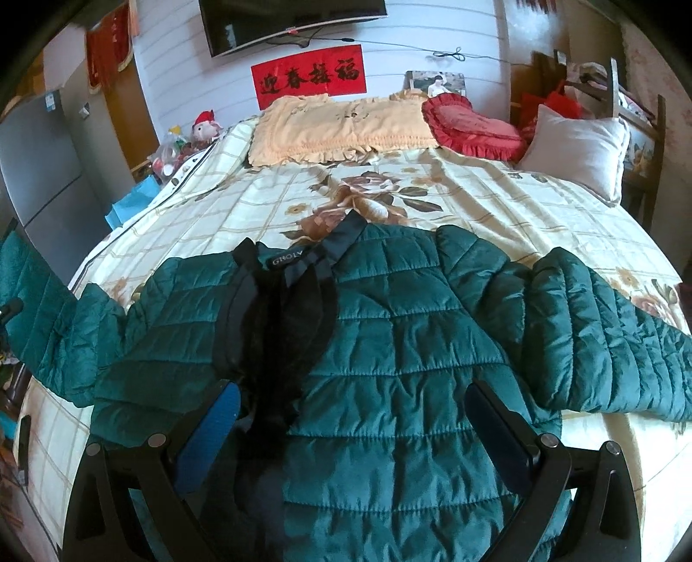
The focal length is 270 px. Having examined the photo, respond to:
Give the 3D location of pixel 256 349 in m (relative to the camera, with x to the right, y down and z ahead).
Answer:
(-0.075, 0.035, 0.209)

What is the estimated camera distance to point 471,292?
214 mm

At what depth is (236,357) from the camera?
20.6 centimetres

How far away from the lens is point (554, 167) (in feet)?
1.690

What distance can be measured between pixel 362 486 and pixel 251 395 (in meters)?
0.100

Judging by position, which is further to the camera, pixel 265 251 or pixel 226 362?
pixel 265 251

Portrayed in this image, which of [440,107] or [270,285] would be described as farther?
[440,107]

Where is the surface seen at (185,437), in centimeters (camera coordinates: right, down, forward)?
(-5.0, 4.0, 6.4)

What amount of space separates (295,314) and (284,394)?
7.4 centimetres

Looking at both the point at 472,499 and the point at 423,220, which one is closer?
the point at 472,499

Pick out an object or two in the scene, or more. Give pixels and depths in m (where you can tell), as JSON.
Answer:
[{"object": "dark green quilted jacket", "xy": [389, 337], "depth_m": 0.211}, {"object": "yellow pillow", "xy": [337, 126], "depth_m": 0.746}, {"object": "red cushion", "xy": [471, 126], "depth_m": 0.653}, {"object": "white pillow", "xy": [579, 147]}, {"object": "bed", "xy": [475, 190], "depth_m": 0.406}]

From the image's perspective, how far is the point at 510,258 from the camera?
28.1 cm

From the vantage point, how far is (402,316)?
22.1 centimetres

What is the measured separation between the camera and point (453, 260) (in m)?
0.239

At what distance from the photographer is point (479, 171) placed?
0.481 meters

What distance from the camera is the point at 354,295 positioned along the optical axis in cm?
24.4

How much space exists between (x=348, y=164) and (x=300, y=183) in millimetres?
287

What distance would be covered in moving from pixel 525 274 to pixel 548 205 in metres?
0.299
